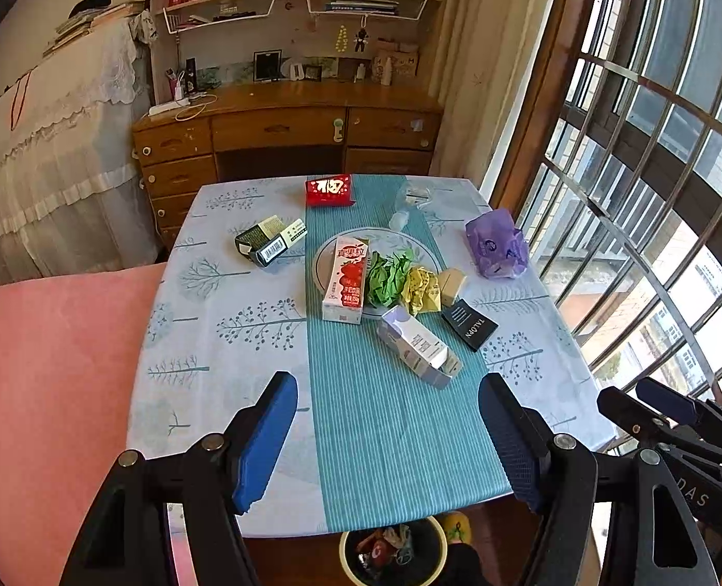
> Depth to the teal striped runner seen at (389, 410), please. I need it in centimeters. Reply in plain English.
Relative to the camera, the teal striped runner seen at (389, 410) sits at a depth of 35cm.
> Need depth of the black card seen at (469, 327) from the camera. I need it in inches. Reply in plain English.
The z-distance from the camera to the black card seen at (469, 327) is 17in.
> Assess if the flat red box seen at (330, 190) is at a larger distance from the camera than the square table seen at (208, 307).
Yes
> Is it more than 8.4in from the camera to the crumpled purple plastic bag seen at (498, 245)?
Yes
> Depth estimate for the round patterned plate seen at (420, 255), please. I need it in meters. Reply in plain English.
The round patterned plate seen at (420, 255) lies at roughly 0.54m from the camera.
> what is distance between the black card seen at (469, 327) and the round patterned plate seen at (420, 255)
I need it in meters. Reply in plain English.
In the real scene, the black card seen at (469, 327) and the round patterned plate seen at (420, 255) are separated by 0.16m, point to point.
